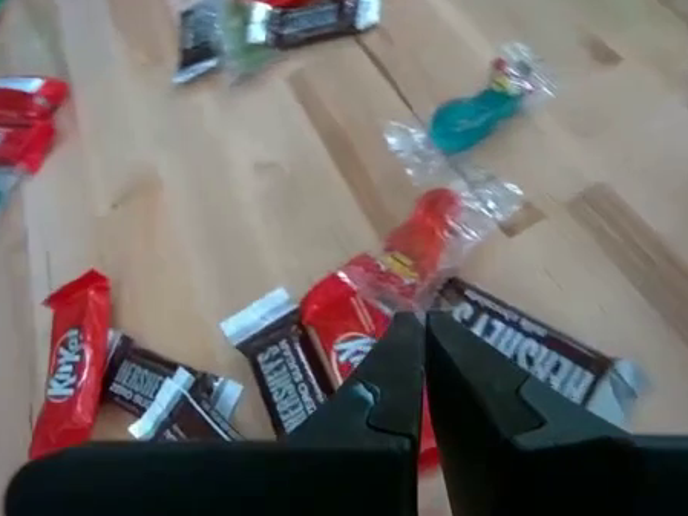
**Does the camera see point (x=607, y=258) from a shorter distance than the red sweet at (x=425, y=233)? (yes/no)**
Yes.

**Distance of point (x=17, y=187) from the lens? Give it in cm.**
33 centimetres.

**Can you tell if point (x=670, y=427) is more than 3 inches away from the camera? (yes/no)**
Yes.

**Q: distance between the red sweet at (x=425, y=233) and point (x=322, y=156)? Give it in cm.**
7 centimetres.

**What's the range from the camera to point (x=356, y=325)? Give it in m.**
0.19 metres.

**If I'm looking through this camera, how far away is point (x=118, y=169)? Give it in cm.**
30 centimetres.

